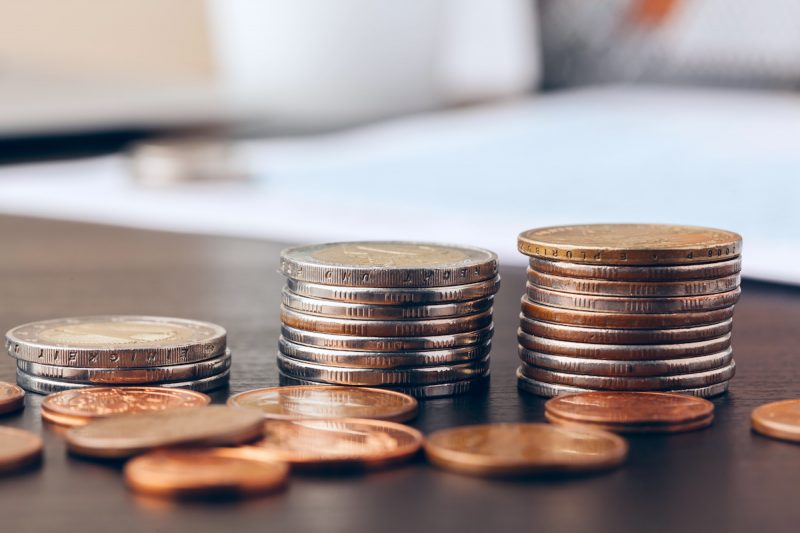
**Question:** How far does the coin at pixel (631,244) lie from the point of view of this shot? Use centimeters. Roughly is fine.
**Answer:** Approximately 24 centimeters

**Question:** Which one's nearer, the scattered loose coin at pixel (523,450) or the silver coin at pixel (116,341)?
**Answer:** The scattered loose coin

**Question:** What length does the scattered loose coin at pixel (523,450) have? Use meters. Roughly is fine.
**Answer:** Approximately 0.02 meters

